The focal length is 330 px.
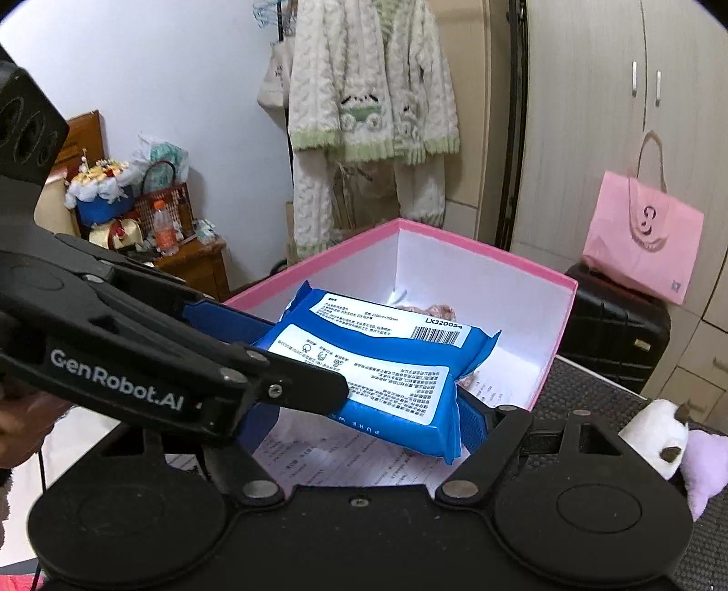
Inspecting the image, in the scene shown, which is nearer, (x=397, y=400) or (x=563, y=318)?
(x=397, y=400)

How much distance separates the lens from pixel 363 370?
0.488 feet

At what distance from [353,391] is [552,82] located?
3.308 feet

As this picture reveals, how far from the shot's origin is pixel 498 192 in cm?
113.5

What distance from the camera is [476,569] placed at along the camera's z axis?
0.117 feet

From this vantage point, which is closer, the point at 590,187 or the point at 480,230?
the point at 590,187

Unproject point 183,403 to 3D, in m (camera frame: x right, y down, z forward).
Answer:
(-0.041, 0.020, 0.069)

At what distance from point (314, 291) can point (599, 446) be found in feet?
0.578

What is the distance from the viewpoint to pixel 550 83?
0.661 meters

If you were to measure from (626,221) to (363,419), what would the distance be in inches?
34.78

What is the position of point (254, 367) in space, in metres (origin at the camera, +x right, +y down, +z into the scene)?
(-0.031, 0.015, 0.096)

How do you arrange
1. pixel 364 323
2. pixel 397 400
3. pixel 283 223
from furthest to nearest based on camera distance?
pixel 283 223 → pixel 364 323 → pixel 397 400

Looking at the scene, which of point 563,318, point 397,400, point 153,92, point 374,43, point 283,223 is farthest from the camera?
point 283,223

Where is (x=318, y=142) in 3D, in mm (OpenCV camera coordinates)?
(-101, -434, 767)

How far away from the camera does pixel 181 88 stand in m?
0.937

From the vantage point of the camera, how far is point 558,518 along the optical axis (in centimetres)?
4.1

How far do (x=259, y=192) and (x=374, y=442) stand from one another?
4.544 ft

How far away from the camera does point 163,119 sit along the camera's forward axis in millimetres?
958

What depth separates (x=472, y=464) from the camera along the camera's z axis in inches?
2.52

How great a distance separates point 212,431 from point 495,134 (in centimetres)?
123.6

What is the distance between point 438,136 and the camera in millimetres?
935

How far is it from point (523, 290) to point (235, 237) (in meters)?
1.361

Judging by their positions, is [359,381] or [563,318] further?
[563,318]
